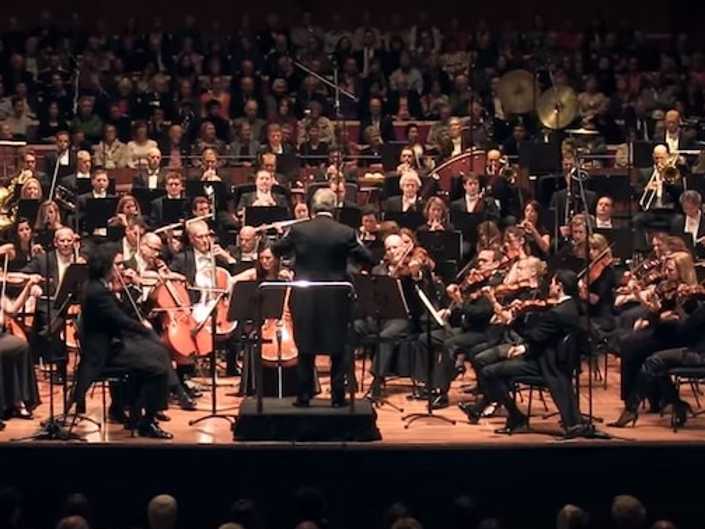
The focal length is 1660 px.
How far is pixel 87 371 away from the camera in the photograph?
31.4 ft

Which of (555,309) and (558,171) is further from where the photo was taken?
(558,171)

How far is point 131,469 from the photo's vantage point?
9.44m

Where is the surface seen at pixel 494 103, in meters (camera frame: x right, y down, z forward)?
(1.37, -1.56, 16.16)

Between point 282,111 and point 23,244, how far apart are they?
4510mm

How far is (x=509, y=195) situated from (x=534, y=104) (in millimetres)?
2442

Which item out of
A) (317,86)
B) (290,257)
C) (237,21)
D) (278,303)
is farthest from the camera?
(237,21)

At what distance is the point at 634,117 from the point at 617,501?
7748mm

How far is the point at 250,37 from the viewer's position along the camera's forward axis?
18057mm

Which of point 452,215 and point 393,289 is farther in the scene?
point 452,215

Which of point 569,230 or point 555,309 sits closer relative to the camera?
point 555,309

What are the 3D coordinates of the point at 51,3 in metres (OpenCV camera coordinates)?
(-3.52, -3.05, 19.26)

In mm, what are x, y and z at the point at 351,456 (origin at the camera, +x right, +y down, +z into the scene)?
(-8, 1095, 9470)

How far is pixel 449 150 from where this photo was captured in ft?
47.7

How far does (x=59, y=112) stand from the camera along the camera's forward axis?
52.1ft

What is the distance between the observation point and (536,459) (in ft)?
31.3

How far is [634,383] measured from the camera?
33.7ft

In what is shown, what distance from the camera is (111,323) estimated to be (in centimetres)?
954

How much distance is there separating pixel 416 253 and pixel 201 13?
945 cm

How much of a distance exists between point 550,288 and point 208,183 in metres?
3.49

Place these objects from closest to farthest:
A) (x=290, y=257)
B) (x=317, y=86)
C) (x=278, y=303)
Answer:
(x=278, y=303) < (x=290, y=257) < (x=317, y=86)

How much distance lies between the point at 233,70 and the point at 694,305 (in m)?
7.79

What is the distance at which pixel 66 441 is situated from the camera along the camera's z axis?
949 centimetres
